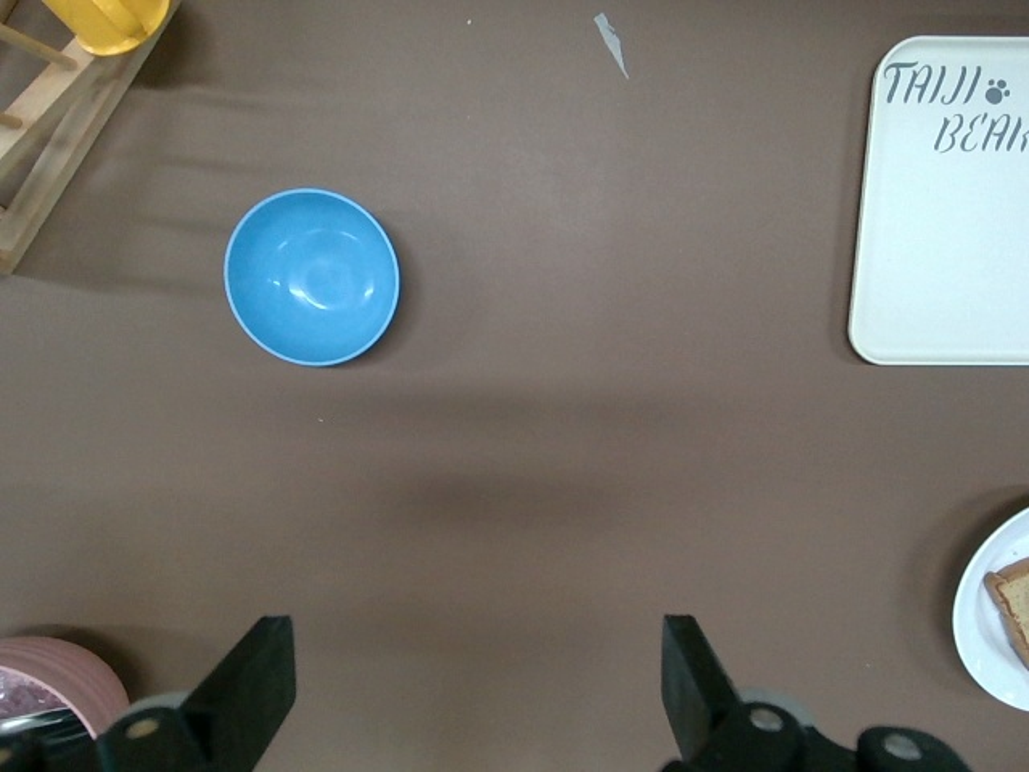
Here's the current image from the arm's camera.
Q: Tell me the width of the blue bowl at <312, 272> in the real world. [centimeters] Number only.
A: 13.4
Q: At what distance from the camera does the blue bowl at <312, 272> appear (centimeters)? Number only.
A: 51.4
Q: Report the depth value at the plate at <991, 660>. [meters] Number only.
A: 0.586
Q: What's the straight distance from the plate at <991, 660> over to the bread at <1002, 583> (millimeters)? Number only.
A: 83
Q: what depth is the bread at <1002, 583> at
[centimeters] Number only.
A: 56.3
